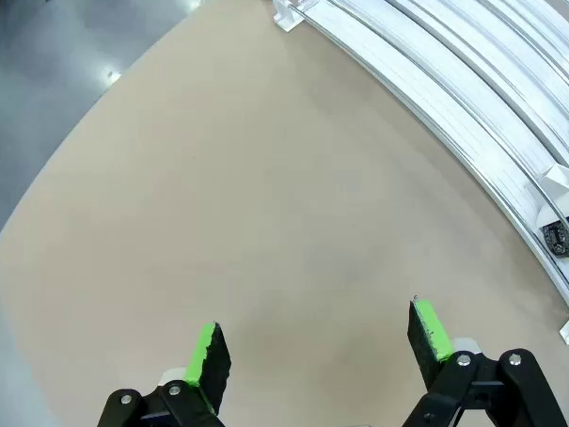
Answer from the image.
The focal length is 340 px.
- Distance from camera to the spot at [447, 97]: does it exceed 0.44 m? (Y/N)
= N
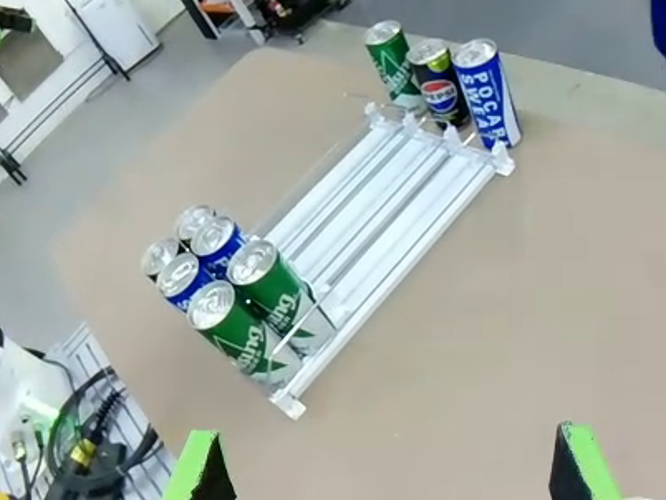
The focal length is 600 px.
- Distance from camera to the spot at [227, 134]: does it exceed 0.5 m? (Y/N)
= Y
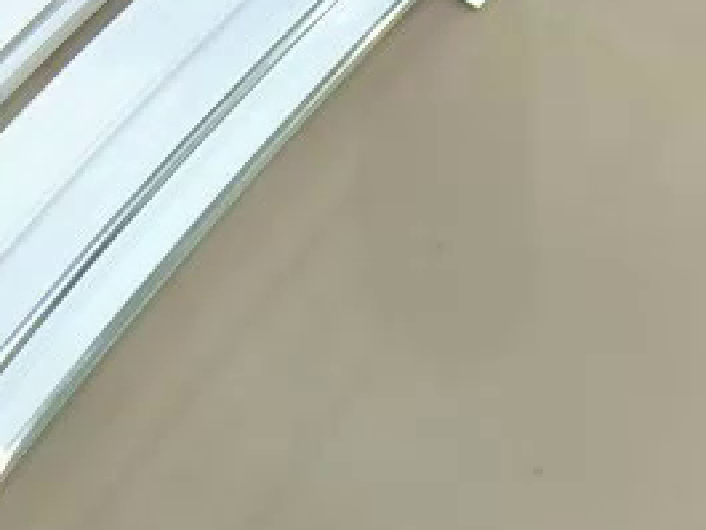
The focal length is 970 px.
- Distance from camera to the spot at [680, 480]: does it exceed 0.55 m? (Y/N)
= N
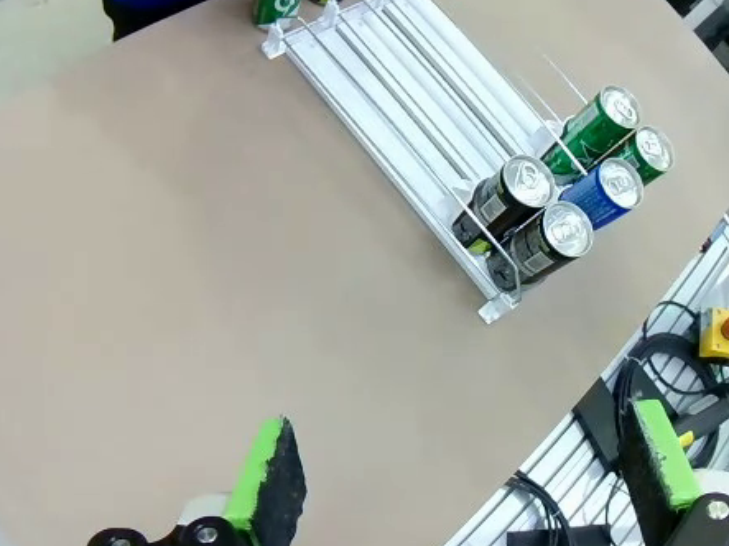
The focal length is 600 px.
- Distance from camera to the spot at [99, 487]: does it exceed 0.75 m? (Y/N)
= N
